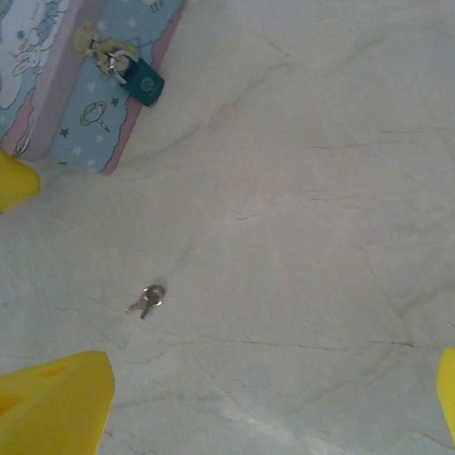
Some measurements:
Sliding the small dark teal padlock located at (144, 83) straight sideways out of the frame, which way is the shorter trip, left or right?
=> Left
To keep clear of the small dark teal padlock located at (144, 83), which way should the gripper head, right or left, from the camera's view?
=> Right
